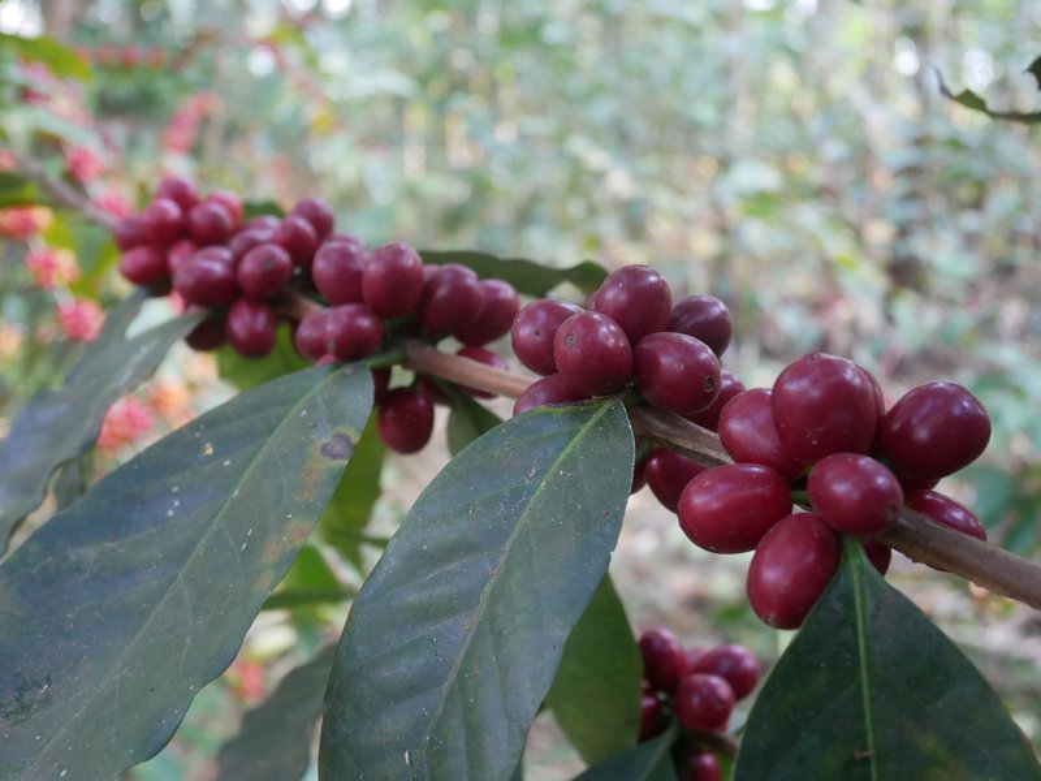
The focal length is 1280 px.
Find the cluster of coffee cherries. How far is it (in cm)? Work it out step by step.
Location: (318, 275)
Edges: (119, 224), (505, 365)
Size in pixels = √((505 - 119)² + (365 - 224)²) = 411 px
Actual size ≈ 7.6 cm
Depth = focal length × actual size / size in pixels = 1280 × 7.6 / 411 = 23.7 cm
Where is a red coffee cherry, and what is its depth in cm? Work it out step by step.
Location: (793, 569)
Edges: (767, 624), (817, 516)
Size in pixels = √((817 - 767)² + (624 - 516)²) = 119 px
Actual size ≈ 1.5 cm
Depth = focal length × actual size / size in pixels = 1280 × 1.5 / 119 = 16.1 cm
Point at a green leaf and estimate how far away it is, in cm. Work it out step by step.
Location: (599, 681)
Edges: (595, 763), (605, 577)
Size in pixels = √((605 - 595)² + (763 - 577)²) = 186 px
Actual size ≈ 3.2 cm
Depth = focal length × actual size / size in pixels = 1280 × 3.2 / 186 = 22.0 cm
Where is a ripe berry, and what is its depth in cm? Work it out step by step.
Location: (733, 506)
Edges: (679, 525), (787, 487)
Size in pixels = √((787 - 679)² + (525 - 487)²) = 114 px
Actual size ≈ 1.5 cm
Depth = focal length × actual size / size in pixels = 1280 × 1.5 / 114 = 16.8 cm
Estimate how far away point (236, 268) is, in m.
0.249
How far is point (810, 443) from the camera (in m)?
0.167
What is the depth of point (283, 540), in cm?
17.9
